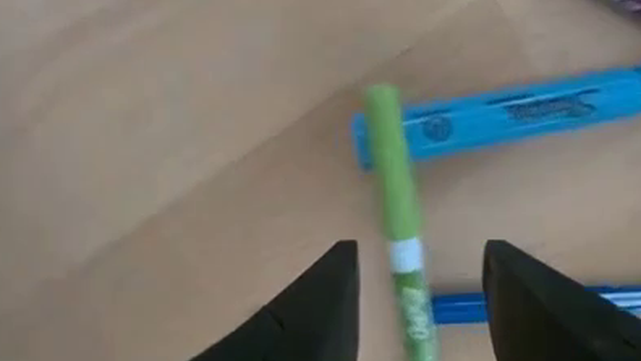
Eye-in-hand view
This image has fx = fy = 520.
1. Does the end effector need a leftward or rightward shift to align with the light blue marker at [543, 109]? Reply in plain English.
In the photo, the light blue marker at [543, 109] is found to the right of the gripper.
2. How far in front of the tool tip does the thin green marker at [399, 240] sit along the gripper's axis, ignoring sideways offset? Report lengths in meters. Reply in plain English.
Along where the gripper points, the separation between its tips and the thin green marker at [399, 240] is 0.050 meters.
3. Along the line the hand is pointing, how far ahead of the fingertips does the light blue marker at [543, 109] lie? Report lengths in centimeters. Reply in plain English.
To be level with the light blue marker at [543, 109], the gripper must still advance 6.4 centimeters.
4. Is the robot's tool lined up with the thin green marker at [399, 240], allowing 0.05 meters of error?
Yep.
